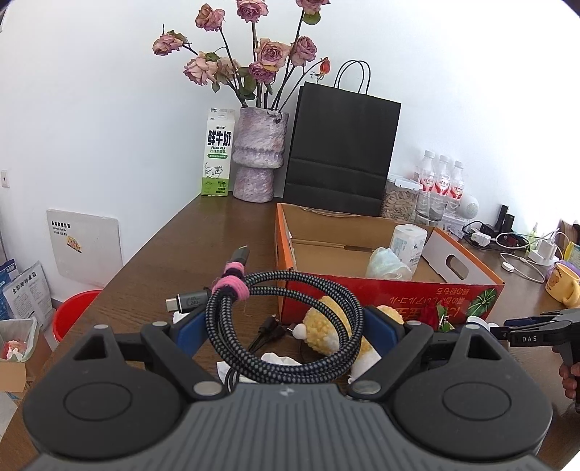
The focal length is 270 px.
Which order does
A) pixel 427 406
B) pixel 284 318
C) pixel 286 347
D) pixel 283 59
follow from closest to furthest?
pixel 427 406
pixel 286 347
pixel 284 318
pixel 283 59

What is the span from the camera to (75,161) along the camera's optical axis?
727mm

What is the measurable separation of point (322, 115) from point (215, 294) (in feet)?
1.933

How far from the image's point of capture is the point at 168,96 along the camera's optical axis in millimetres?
661

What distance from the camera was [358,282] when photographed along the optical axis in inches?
10.42

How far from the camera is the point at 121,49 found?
58.0 centimetres

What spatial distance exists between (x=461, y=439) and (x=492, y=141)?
101.4 cm

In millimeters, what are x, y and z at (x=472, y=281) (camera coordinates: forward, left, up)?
(367, -303, -64)

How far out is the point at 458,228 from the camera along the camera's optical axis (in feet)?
2.204

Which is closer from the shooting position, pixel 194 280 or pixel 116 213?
pixel 194 280

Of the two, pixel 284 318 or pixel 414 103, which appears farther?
pixel 414 103

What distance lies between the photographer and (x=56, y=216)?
807mm

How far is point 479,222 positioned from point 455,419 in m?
0.987

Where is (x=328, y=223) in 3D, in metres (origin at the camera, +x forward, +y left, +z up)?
(0.479, -0.073, 0.034)

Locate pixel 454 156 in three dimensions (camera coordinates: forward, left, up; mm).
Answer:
(720, -537, 277)

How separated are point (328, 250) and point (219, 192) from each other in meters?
0.358

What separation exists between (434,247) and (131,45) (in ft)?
3.339

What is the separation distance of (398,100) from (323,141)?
29.2 cm

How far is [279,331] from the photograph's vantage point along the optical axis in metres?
0.275

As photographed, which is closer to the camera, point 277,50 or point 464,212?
point 277,50

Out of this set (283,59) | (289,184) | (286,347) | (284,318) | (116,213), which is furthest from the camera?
(116,213)

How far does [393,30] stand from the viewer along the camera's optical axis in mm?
571

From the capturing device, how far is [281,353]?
0.823 feet
